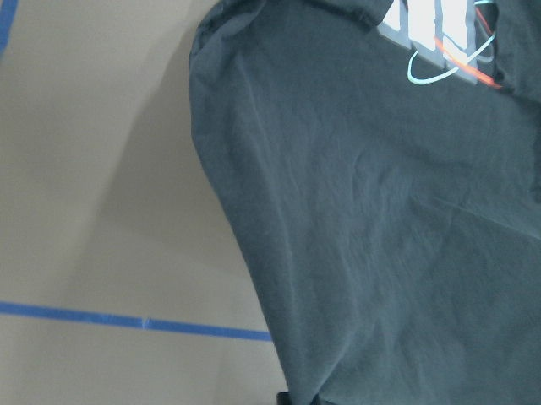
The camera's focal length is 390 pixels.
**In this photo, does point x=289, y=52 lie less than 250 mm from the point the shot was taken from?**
no

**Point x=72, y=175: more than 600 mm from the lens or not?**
no

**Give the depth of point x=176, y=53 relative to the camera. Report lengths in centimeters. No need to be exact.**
~36 cm

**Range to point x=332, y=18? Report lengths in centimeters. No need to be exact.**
~39 cm

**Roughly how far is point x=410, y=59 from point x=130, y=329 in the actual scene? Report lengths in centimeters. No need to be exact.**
~40 cm

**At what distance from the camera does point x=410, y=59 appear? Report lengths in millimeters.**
~436 mm

